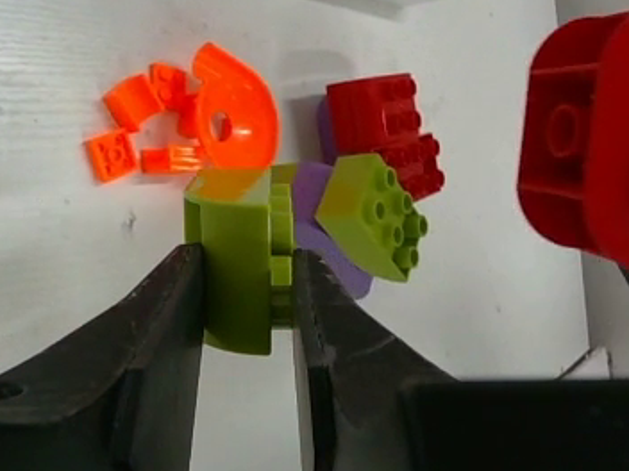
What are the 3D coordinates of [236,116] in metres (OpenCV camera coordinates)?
(-0.032, -0.048, 0.280)

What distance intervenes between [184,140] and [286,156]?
0.066 metres

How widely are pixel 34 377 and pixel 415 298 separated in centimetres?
35.5

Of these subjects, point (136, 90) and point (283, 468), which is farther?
point (283, 468)

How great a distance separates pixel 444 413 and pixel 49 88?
215mm

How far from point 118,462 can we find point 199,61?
0.208 m

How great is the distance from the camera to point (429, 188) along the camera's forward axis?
35.1 cm

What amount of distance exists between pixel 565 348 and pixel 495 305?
0.168 metres

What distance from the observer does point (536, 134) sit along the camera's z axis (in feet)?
0.574

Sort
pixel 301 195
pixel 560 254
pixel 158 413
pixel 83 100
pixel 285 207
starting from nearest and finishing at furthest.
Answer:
pixel 158 413 → pixel 285 207 → pixel 83 100 → pixel 301 195 → pixel 560 254

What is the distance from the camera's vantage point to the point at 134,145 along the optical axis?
252 mm

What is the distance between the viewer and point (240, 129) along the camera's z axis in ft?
0.925

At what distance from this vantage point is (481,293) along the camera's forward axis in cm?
50.2

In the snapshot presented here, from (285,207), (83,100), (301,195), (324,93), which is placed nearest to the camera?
(285,207)

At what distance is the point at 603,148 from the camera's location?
0.524 ft

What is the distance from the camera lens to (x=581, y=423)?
34mm

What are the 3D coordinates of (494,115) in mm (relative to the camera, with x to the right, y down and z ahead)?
(138, -93, 538)

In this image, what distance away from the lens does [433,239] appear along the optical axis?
44.3cm

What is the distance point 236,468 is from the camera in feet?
0.958

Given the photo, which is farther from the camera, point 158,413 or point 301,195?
point 301,195

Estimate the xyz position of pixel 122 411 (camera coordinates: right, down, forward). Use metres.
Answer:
(-0.021, 0.019, 0.075)
